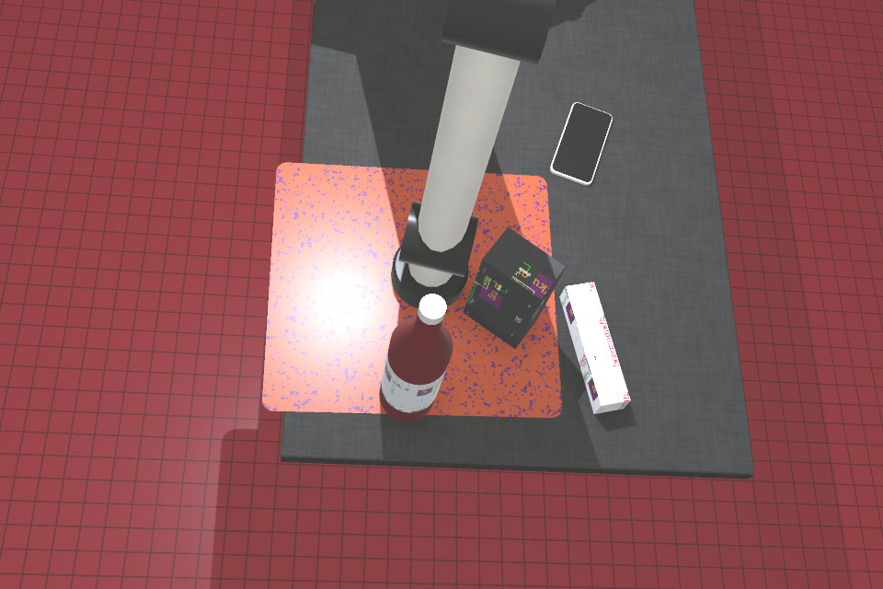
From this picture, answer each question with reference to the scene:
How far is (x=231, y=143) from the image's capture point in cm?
254.9

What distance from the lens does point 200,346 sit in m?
2.314

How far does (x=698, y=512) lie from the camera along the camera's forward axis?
2.300 meters

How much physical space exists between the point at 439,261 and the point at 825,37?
2.132 meters

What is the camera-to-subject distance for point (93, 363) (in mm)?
2264

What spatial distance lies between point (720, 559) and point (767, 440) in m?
0.321

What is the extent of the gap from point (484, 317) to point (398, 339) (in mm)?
248

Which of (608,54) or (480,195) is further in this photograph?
(608,54)

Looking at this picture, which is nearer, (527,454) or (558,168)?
(527,454)

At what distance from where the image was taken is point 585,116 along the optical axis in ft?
5.201

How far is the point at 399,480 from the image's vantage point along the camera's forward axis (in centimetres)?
224.2

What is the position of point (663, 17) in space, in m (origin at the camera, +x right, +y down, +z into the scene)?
(0.380, -0.474, 1.703)

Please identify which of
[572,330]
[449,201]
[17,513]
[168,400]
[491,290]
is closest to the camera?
[449,201]

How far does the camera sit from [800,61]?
114.35 inches

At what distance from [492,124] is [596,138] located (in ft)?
1.894

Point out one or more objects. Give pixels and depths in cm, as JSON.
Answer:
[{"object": "bottle", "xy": [416, 362], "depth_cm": 116.5}, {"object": "box", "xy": [594, 348], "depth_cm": 138.6}]

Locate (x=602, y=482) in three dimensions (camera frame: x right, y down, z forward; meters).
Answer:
(0.371, 0.434, 2.300)

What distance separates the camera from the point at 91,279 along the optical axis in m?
2.348
